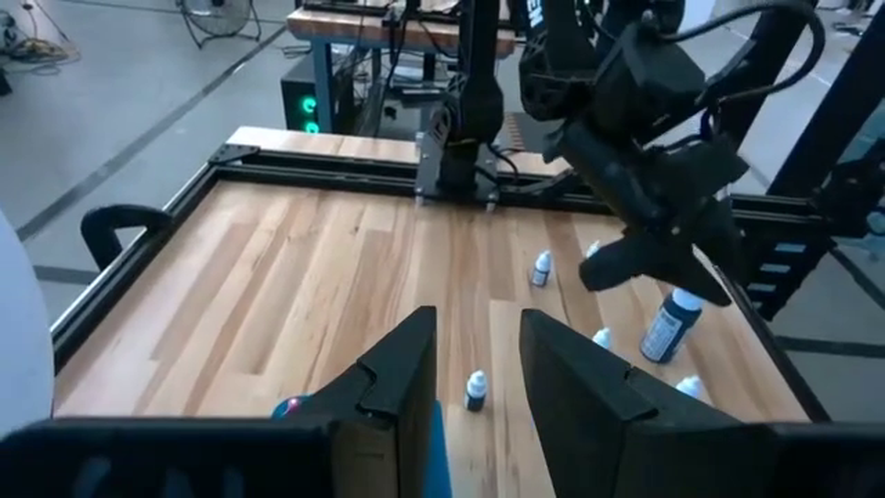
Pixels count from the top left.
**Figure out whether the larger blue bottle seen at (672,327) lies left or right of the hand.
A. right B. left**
A

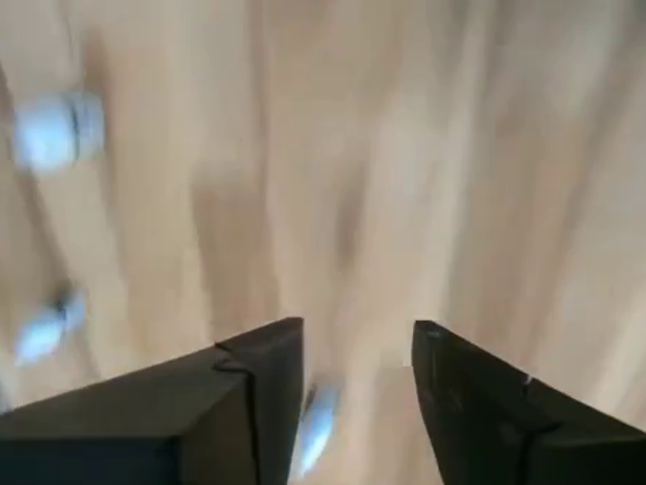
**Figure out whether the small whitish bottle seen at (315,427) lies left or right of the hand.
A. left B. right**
A

